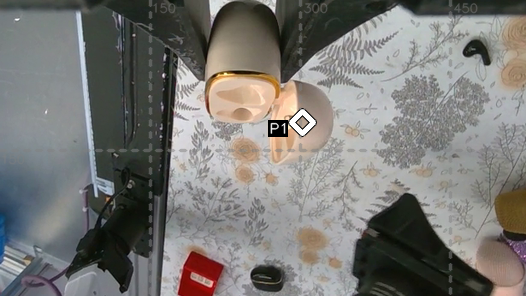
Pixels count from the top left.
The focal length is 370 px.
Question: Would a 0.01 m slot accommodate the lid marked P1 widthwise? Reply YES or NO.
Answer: NO

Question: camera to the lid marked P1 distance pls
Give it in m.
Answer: It's about 0.105 m away.

